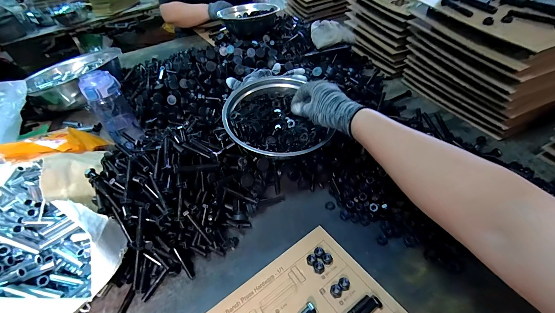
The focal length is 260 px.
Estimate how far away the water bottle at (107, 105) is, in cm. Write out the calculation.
Endpoints: (89, 72), (133, 149)
Real span ~ 22.0 cm
Span in the image = sqrt((133 - 89)**2 + (149 - 72)**2) = 89 px
Depth = focal length * real span / span in the image = 260 * 22.0 / 89 = 64.3 cm
